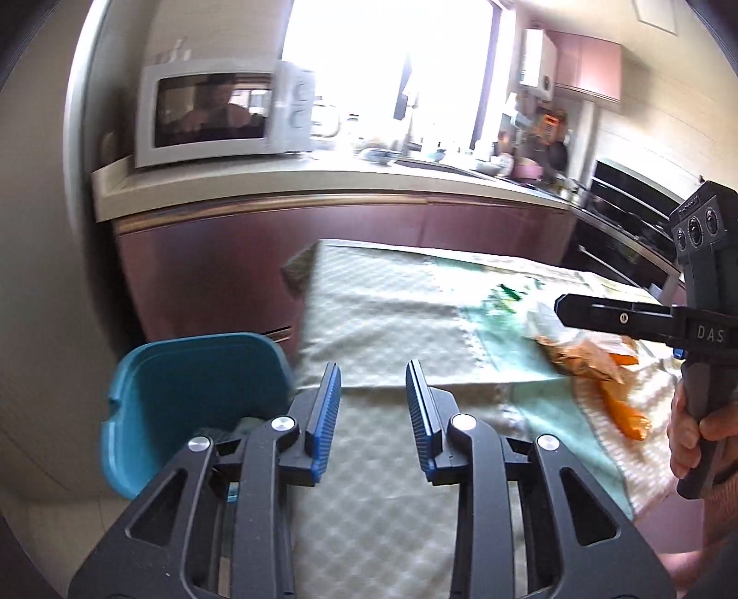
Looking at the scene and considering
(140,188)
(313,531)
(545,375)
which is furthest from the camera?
(140,188)

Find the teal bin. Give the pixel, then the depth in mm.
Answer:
[185, 392], 288 mm

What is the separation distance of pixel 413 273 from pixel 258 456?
330 millimetres

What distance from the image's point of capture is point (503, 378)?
226 millimetres

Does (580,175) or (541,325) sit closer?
(541,325)

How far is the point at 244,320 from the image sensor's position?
587mm

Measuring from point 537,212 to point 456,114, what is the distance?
2.808 feet

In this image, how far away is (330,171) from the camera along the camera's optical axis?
52.1 centimetres

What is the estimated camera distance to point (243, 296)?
55.5cm

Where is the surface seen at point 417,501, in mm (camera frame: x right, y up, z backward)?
(26, -120, -134)

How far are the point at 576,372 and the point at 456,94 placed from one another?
71.88 inches

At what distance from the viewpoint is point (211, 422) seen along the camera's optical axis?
330 mm

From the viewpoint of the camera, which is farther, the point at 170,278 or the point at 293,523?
the point at 170,278

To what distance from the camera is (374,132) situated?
3.443 feet

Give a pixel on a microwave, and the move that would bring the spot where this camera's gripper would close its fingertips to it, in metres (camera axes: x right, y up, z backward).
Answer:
(217,118), offset (-0.353, 0.445, -0.351)

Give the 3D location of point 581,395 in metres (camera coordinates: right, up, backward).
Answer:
(0.214, -0.100, -0.220)

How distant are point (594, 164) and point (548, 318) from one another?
7.572 feet

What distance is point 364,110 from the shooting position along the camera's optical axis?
110.5 cm

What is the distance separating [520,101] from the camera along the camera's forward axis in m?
1.47
